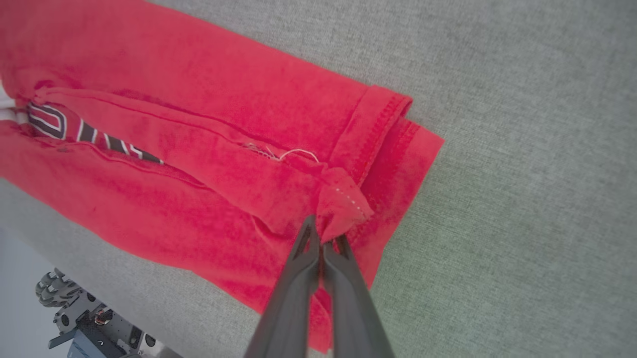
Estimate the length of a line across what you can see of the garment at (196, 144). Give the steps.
Real size ~ 14.1 cm
Endpoints: (153, 260), (237, 34)
Size in pixels = sqrt((237 - 153)**2 + (260 - 34)**2) = 241 px
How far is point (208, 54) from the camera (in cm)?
13.1
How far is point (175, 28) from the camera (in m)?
0.134
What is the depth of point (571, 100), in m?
0.106
